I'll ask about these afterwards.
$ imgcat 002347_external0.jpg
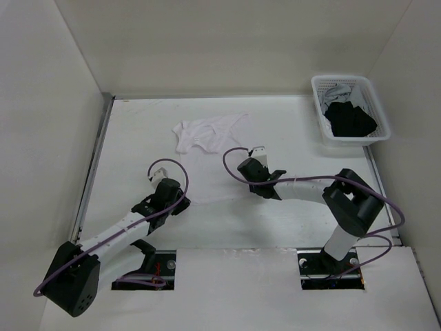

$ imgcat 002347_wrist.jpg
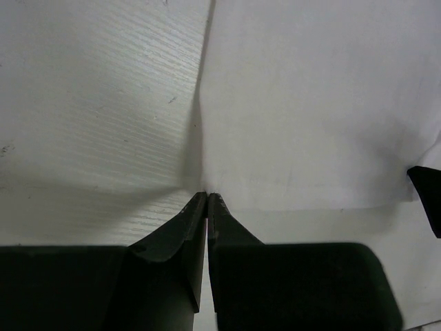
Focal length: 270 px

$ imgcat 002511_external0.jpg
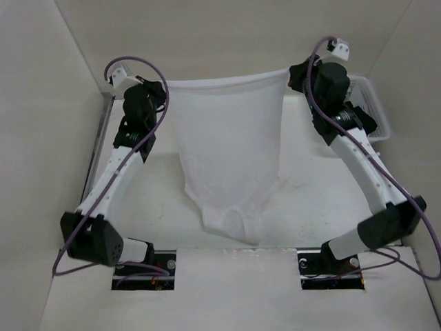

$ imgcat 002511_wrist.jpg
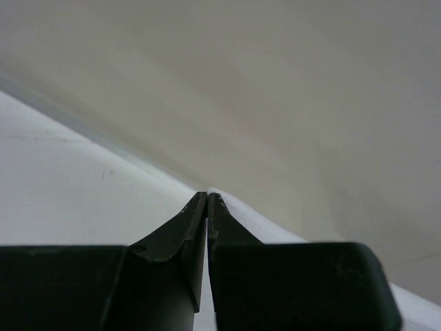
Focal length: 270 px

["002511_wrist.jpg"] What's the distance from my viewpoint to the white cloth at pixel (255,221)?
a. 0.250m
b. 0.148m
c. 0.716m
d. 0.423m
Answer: c. 0.716m
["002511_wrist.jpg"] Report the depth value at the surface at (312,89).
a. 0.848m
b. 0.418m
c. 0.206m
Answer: b. 0.418m
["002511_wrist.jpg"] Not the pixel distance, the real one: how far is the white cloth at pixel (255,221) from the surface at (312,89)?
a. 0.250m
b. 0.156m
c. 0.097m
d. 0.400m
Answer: d. 0.400m
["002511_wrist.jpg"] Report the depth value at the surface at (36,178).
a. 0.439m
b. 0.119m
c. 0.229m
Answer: a. 0.439m
